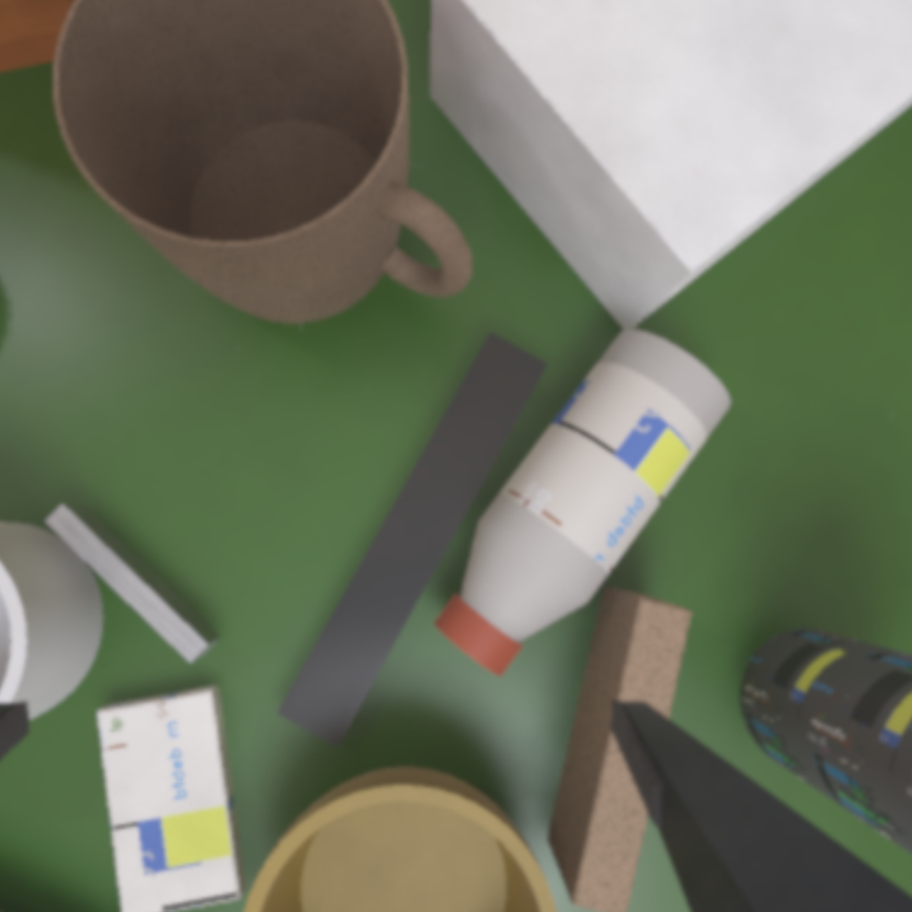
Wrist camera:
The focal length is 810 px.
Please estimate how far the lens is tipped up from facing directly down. 5 degrees
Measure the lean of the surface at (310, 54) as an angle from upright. 3 degrees
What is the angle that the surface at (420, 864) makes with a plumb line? 90 degrees
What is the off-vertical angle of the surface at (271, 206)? 90 degrees
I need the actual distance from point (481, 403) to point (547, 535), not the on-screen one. 6.5 centimeters
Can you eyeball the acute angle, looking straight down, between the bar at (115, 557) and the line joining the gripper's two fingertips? 43 degrees
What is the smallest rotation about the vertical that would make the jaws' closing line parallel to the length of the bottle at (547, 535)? 53 degrees
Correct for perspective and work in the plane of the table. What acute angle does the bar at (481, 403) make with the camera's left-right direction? 61 degrees
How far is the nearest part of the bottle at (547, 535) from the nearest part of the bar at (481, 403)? 0.9 centimeters
